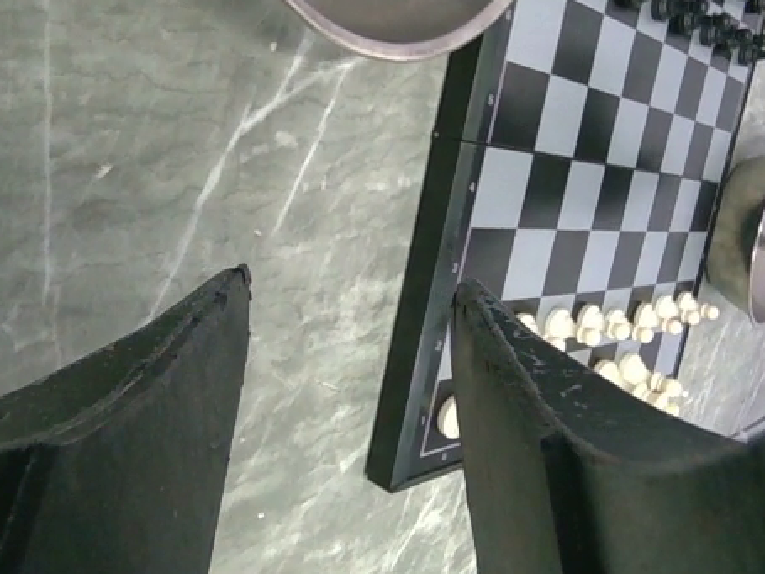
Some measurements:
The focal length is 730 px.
tool tip to the steel bowl at pixel (749,217) along axis - 21.5 cm.
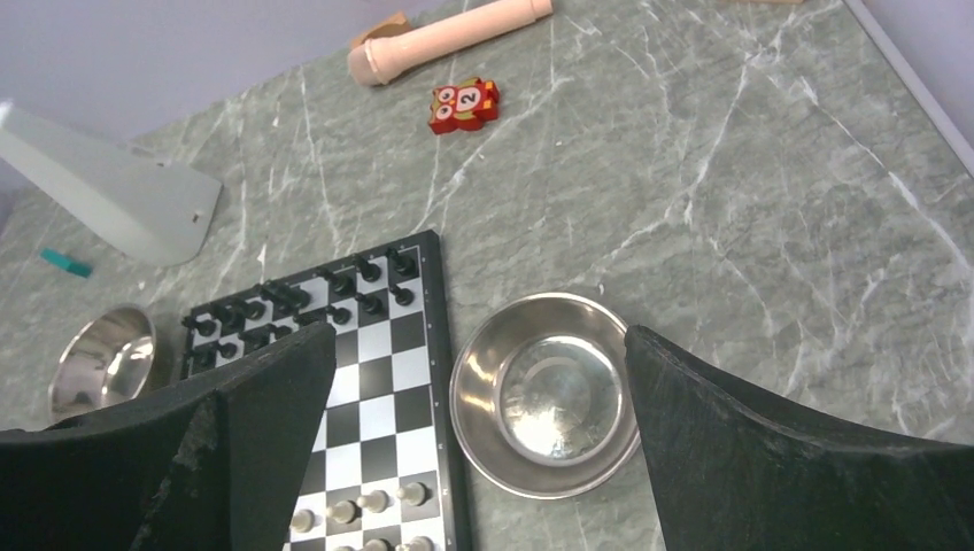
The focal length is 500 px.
tool tip to the steel bowl at pixel (546,429) along axis - 6.5 cm.
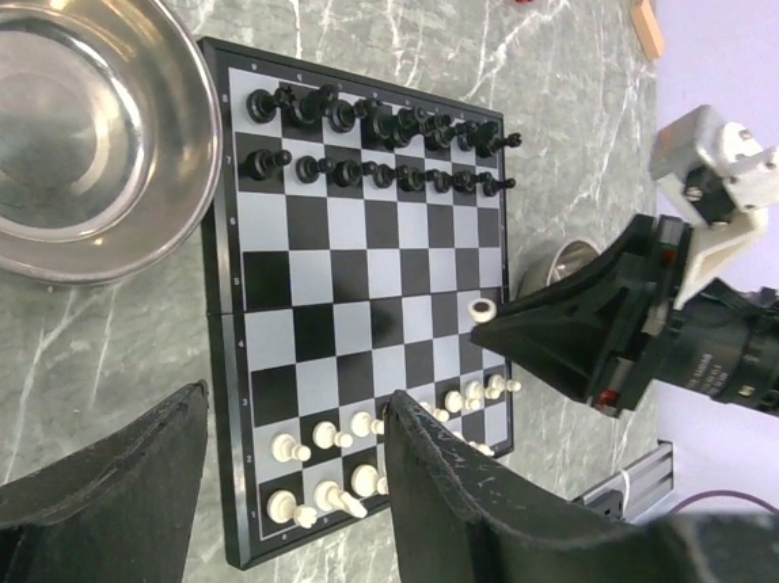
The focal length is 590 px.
tool tip to the board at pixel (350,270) along axis - 17.9 cm.
